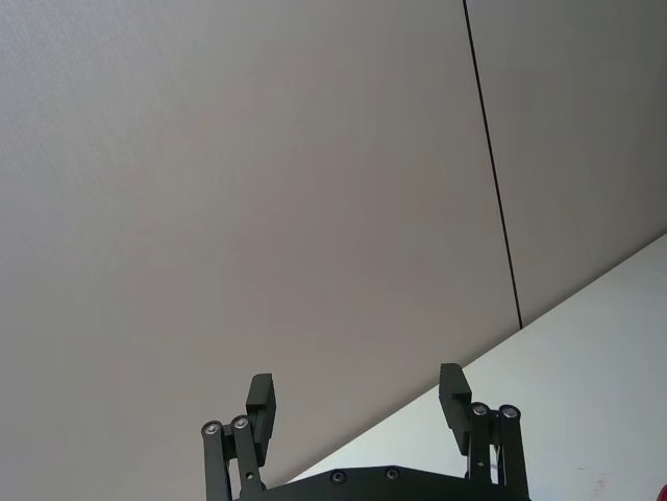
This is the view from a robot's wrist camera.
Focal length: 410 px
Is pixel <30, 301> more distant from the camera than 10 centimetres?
Yes.

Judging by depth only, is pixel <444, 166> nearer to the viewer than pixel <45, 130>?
No.

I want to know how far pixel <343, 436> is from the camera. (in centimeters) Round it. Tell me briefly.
Pixel <343, 436> is at a depth of 41 centimetres.

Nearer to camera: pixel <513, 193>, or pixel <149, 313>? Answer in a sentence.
Pixel <513, 193> and pixel <149, 313> differ in depth, and the closer of them is pixel <149, 313>.

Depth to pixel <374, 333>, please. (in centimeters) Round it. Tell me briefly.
The depth at pixel <374, 333> is 42 centimetres.

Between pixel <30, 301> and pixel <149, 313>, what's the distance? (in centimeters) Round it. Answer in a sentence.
The segment joining pixel <30, 301> and pixel <149, 313> has a length of 8 centimetres.

